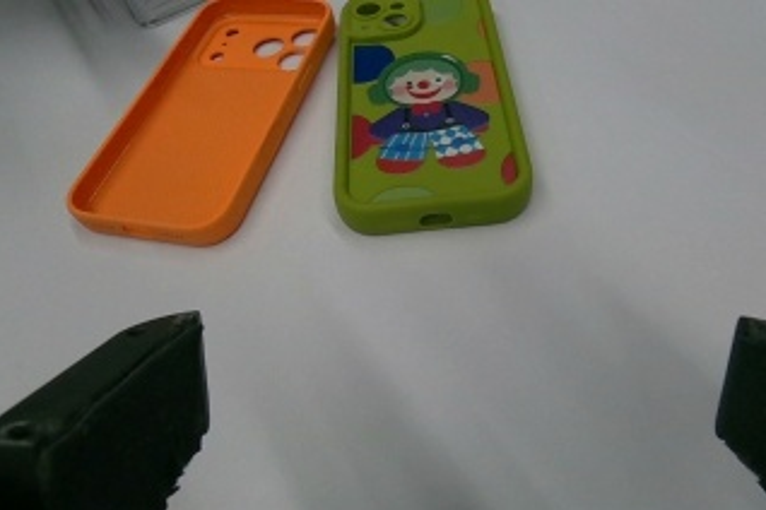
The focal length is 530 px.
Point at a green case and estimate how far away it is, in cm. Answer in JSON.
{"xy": [432, 157], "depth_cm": 20.5}
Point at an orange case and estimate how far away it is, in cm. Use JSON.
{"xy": [167, 186], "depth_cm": 22.6}
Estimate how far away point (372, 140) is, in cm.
21.4
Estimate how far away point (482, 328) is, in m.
0.175
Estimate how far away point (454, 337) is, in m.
0.175
